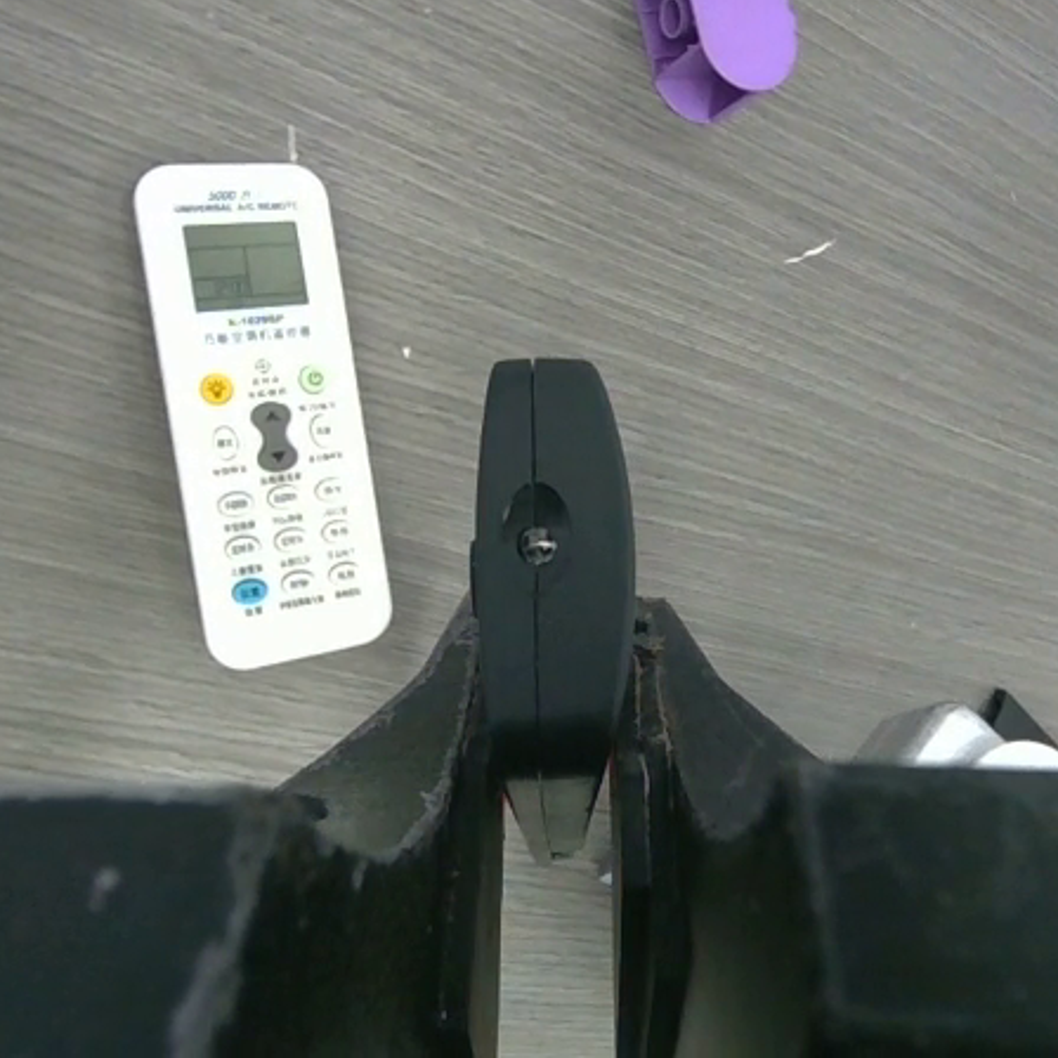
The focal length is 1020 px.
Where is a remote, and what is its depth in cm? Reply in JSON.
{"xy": [230, 218], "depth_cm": 26.4}
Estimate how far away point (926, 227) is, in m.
0.403
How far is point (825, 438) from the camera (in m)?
0.376
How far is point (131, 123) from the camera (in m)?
0.275
